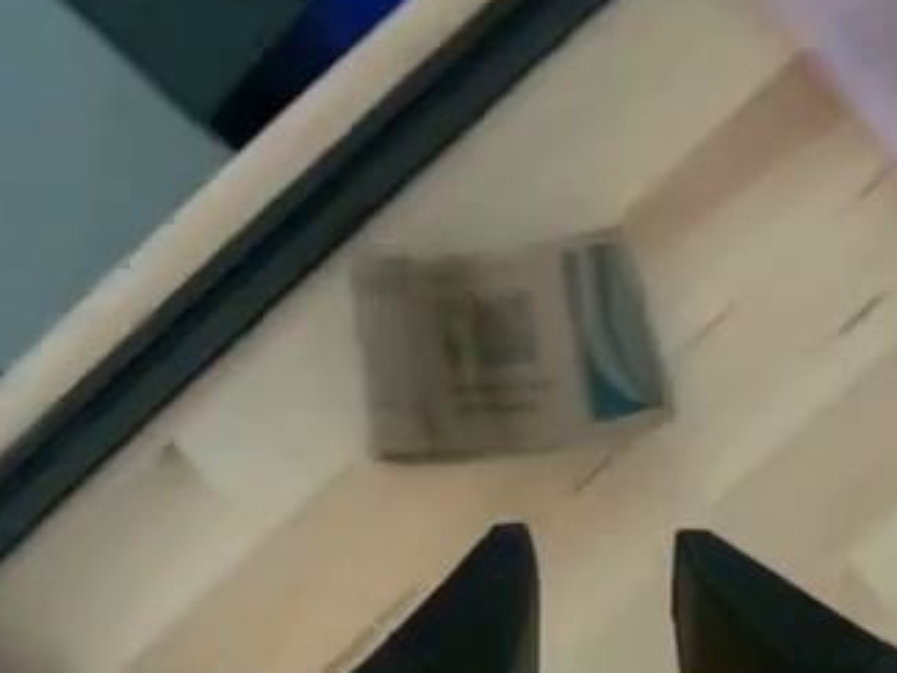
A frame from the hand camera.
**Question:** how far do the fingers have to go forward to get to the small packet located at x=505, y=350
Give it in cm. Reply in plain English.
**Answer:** The small packet located at x=505, y=350 lies ahead of the gripper tips, along the gripper axis, by 16.1 cm.

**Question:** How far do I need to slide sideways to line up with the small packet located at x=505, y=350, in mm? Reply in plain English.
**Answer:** The lateral shift required before the jaws line up with the small packet located at x=505, y=350 is 20 mm to the left.

